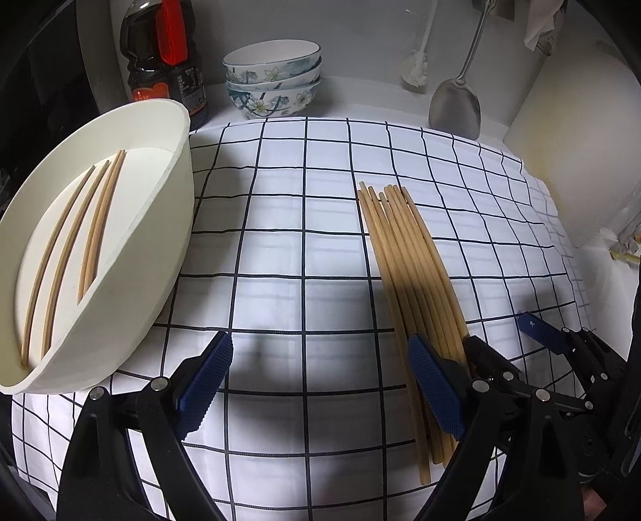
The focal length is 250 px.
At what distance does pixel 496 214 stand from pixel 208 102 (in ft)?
1.39

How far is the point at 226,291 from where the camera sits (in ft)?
0.52

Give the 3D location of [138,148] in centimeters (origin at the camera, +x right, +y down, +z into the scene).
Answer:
(-20.6, -13.5, 19.6)

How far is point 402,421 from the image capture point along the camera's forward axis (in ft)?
0.41

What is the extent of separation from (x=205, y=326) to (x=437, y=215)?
0.22 meters

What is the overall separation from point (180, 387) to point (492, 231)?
11.24 inches

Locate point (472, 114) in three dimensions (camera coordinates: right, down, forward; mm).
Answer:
(216, -218, 250)

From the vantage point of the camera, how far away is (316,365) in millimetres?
141

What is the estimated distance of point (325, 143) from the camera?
0.23 metres

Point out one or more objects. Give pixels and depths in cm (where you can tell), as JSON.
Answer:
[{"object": "dark sauce bottle", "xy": [168, 68]}, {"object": "metal spatula", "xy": [455, 108], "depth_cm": 24.5}, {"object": "checked cloth", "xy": [305, 249], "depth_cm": 18.0}, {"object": "cream oval tray", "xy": [136, 281], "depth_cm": 9.5}, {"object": "hanging brush", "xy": [417, 68], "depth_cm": 25.7}, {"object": "pale cutting board", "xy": [581, 160]}]

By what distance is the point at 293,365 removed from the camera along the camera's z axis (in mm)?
140

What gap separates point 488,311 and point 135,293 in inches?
9.61

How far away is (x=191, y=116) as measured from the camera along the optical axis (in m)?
0.24

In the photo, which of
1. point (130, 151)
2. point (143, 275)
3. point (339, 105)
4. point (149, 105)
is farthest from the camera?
point (339, 105)

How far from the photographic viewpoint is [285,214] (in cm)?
19.5

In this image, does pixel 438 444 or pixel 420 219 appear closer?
pixel 438 444

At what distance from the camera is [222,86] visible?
0.27m

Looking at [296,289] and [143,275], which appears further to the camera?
[296,289]
